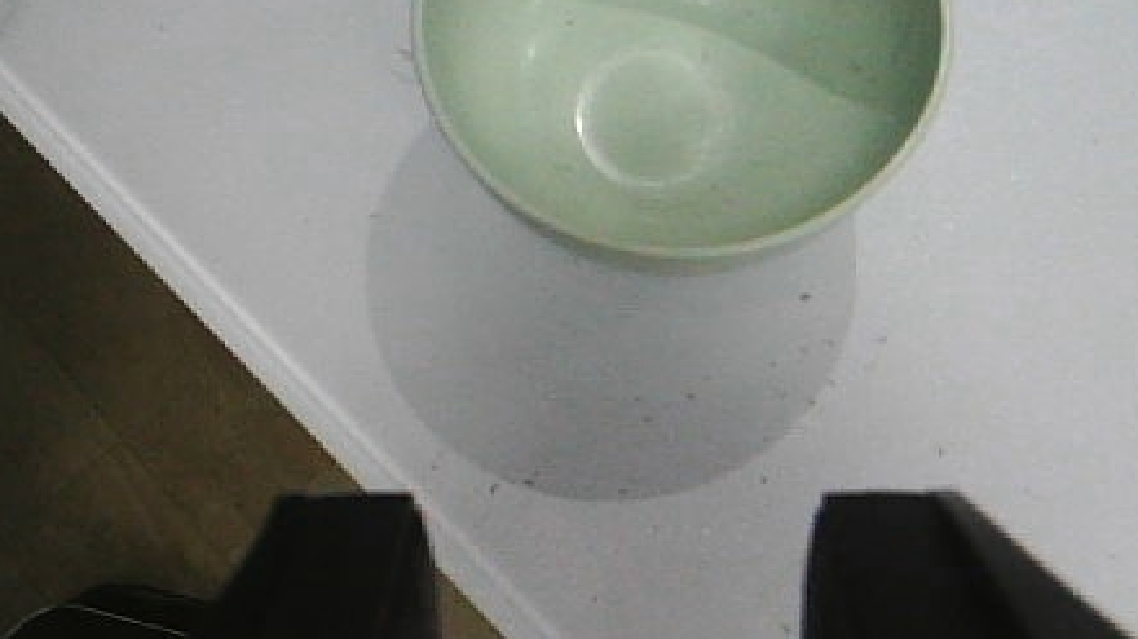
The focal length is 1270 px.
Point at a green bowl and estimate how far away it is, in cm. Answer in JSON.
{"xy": [681, 24], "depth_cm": 36.5}
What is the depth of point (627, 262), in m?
0.299
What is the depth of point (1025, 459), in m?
0.335
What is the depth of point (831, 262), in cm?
35.6
